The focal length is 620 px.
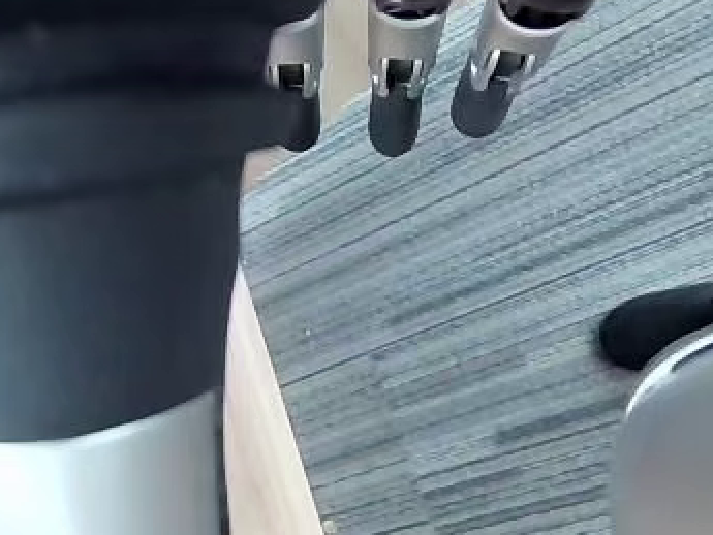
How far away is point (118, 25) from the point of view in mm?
48

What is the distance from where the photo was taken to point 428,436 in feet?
2.02

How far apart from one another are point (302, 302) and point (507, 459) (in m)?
0.26

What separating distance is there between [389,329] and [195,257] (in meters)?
0.58

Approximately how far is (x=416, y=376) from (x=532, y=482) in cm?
14.1

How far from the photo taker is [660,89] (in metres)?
0.57

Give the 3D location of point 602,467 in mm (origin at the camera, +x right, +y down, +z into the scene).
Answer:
(214, 177, 562)

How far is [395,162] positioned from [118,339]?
611mm

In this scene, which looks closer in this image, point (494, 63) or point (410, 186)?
point (494, 63)

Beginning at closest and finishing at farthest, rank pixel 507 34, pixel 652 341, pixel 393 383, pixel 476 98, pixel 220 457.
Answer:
1. pixel 220 457
2. pixel 507 34
3. pixel 476 98
4. pixel 652 341
5. pixel 393 383

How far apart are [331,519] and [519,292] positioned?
0.30 meters

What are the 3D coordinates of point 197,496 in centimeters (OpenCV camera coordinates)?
(-1.8, 2.6, 6.7)

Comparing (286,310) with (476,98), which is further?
(286,310)

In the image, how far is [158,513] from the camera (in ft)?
0.20

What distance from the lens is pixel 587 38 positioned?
1.969ft

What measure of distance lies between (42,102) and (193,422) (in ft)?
0.12

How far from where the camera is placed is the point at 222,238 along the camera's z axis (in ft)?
0.21

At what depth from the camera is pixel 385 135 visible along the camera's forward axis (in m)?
0.22

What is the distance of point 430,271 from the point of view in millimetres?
630

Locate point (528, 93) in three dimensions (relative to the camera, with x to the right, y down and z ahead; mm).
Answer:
(160, -164, 615)

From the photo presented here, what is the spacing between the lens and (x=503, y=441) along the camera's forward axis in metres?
0.59

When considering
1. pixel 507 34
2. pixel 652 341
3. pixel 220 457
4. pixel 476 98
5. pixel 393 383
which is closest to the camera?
pixel 220 457

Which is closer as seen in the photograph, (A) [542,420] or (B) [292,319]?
(A) [542,420]
